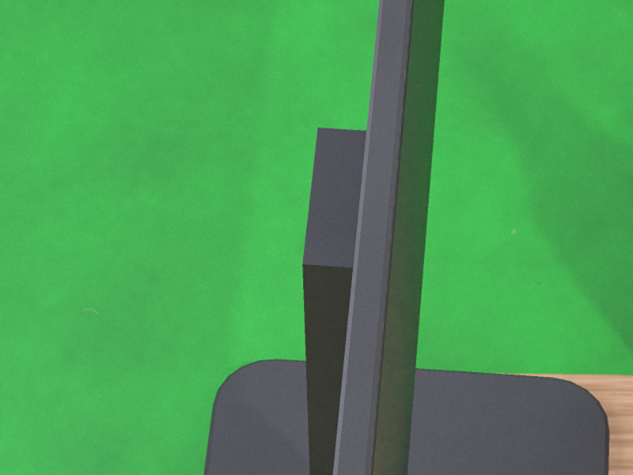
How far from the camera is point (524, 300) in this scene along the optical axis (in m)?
1.14

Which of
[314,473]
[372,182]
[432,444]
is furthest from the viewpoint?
[432,444]

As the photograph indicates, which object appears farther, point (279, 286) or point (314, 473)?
point (279, 286)

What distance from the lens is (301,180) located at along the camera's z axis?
118.3 cm

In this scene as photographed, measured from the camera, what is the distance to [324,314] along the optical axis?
834 mm

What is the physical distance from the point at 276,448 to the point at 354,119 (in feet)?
0.62

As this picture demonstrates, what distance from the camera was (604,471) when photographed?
1077 mm

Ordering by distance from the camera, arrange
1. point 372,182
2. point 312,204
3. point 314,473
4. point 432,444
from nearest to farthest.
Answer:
1. point 372,182
2. point 312,204
3. point 314,473
4. point 432,444

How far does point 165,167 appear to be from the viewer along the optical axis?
1188 millimetres

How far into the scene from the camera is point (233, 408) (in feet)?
3.60

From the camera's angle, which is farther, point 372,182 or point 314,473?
point 314,473

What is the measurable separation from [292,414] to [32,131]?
0.20 m

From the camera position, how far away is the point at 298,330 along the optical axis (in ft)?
3.72

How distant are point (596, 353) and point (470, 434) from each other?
0.247 feet

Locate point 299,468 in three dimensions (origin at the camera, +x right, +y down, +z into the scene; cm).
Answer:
(-0.7, 9.7, 108.0)

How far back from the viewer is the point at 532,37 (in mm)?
1230

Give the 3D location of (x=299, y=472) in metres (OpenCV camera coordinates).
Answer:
(-0.007, 0.099, 1.079)

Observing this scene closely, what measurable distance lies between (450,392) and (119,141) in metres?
0.21

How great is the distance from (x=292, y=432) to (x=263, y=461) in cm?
1.9

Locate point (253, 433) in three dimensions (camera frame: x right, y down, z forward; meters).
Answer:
(-0.027, 0.083, 1.091)

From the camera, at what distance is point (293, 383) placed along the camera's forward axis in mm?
1105

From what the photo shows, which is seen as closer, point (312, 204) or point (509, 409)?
point (312, 204)

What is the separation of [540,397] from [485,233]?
9.7cm
